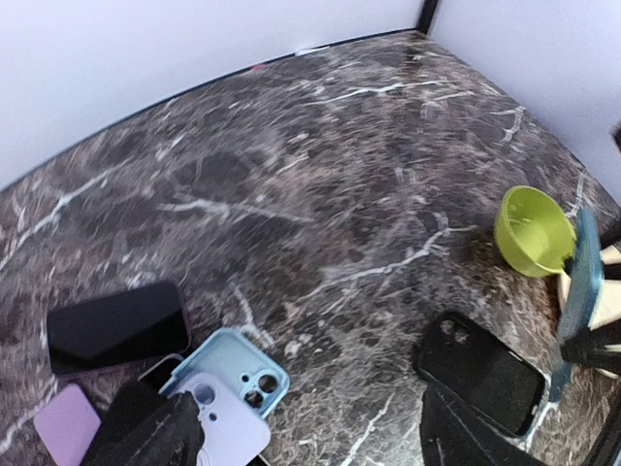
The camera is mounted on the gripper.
Operator: Tell me the along-axis distance from the gripper's tips to the pink case seen at [68, 422]. I need it in mm.
Robot: 61 millimetres
Operator: I need to point straight at the pink case seen at [68, 422]. How much left/right, how much up/down in mm?
Robot: left by 210 millimetres, down by 150 millimetres
Operator: Need to align with the lilac case seen at [236, 432]: what's my horizontal and vertical correction in mm?
Robot: left by 51 millimetres, down by 128 millimetres
Operator: What's the horizontal offset of the light blue phone case seen at [227, 354] from the tool tip in this view in mm?
Robot: left by 64 millimetres
Operator: left or right of the gripper, the small lime green bowl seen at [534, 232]?
Robot: right
